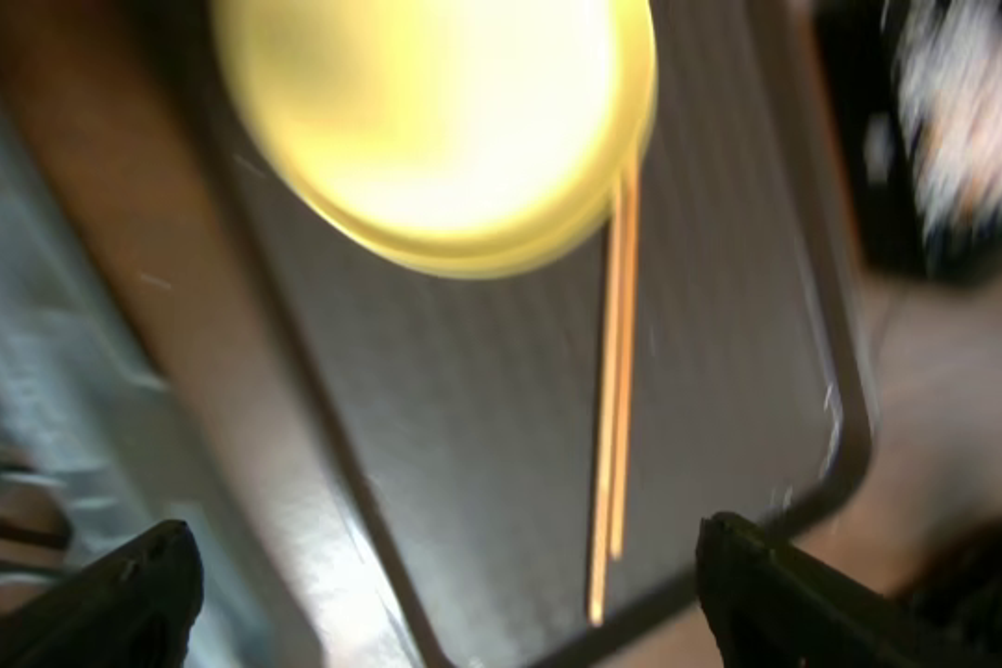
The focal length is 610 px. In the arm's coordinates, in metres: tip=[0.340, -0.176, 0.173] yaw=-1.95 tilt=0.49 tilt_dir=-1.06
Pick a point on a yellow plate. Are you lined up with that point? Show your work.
Yellow plate: pixel (448, 114)
Spot straight below the gripper: (310, 379)
Gap right in the picture ≈ 0.058 m
Gap up in the picture ≈ 0.117 m
Picture right, in the arm's axes = (cos(yaw), sin(yaw)) = (cos(-1.95), sin(-1.95)) = (-0.370, -0.929)
Picture up, in the arm's axes = (-sin(yaw), cos(yaw)) = (0.929, -0.370)
Move = gap right · picture right + gap up · picture up = 0.058 · (-0.370, -0.929) + 0.117 · (0.929, -0.370) = (0.087, -0.097) m
Goal = tip + move = (0.340, -0.176) + (0.087, -0.097) = (0.427, -0.273) m
Distance to move = √(0.087² + (-0.097)²) = 0.130 m
Lined up (within 0.02 m)? 0.130 ≥ 0.02, so no
